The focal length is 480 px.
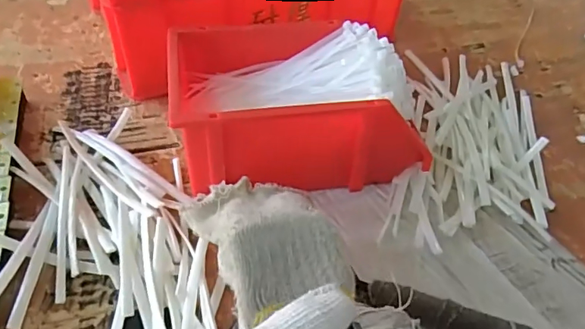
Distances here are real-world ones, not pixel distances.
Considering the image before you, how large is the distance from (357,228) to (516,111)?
29.3cm

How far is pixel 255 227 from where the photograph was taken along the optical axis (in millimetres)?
322

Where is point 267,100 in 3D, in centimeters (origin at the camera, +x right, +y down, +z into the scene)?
(-2.5, -6.5, 49.0)

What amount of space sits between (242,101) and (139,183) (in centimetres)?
13.0

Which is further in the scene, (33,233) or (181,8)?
(181,8)

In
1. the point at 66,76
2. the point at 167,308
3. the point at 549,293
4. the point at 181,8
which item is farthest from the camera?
the point at 66,76

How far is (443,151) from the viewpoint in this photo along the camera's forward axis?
0.53 metres

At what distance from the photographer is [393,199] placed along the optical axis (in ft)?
1.61

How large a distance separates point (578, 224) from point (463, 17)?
1.447 ft

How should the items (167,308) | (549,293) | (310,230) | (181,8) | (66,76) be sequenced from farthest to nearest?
(66,76) > (181,8) > (549,293) > (167,308) > (310,230)

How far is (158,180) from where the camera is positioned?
0.48 metres

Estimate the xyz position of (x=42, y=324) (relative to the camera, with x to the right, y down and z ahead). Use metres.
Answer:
(-0.199, 0.127, 0.384)

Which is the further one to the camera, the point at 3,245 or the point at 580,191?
the point at 580,191

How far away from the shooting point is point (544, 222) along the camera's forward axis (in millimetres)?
474

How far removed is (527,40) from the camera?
0.77m

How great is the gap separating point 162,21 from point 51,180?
0.680ft

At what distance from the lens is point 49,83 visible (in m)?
0.61

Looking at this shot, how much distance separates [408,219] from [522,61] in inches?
15.37

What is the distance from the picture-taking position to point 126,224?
434 mm

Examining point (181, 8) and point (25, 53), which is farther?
point (25, 53)

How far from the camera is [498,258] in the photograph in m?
0.45

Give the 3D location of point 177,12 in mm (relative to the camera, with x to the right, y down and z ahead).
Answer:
(-129, -171, 545)

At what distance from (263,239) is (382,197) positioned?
21.2 cm
